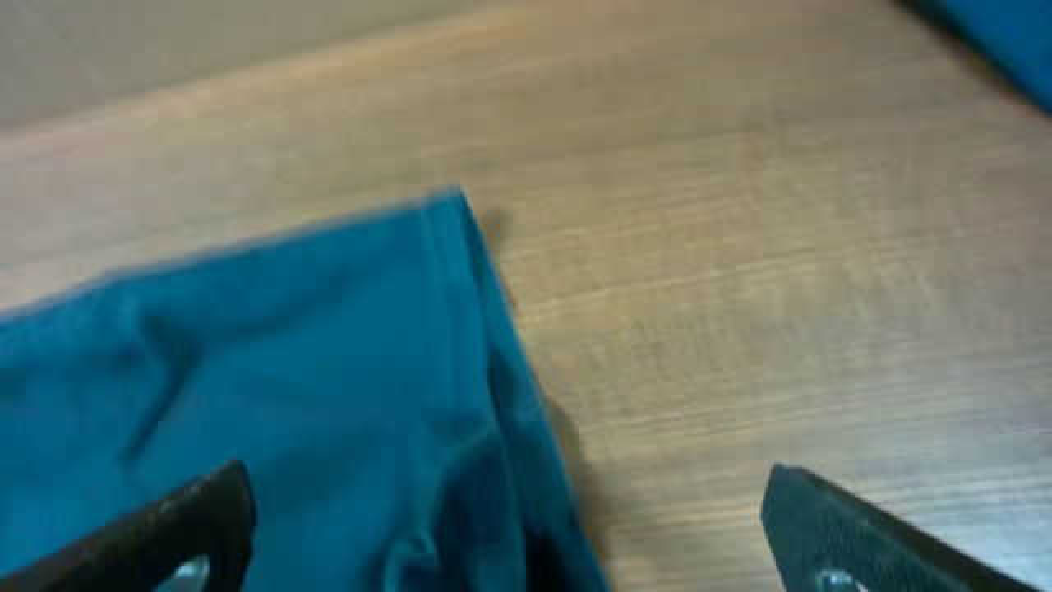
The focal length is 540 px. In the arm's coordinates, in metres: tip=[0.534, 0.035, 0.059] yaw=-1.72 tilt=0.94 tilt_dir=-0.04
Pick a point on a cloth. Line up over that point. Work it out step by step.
Cloth: at (308, 354)
Going straight down, the gripper lands at: (556, 528)
Error right in the picture ≈ -0.090 m
Error up in the picture ≈ 0.059 m
Picture right, in the arm's axes = (cos(yaw), sin(yaw)) = (cos(-1.72), sin(-1.72)) = (-0.149, -0.989)
Picture up, in the arm's axes = (-sin(yaw), cos(yaw)) = (0.989, -0.149)
Move = error right · picture right + error up · picture up = -0.090 · (-0.149, -0.989) + 0.059 · (0.989, -0.149) = (0.072, 0.080) m
Goal = tip + move = (0.534, 0.035) + (0.072, 0.080) = (0.606, 0.115) m
Length of the move = √(0.072² + 0.080²) = 0.108 m
Lined up already (within 0.02 m)? 0.108 ≥ 0.02, so no
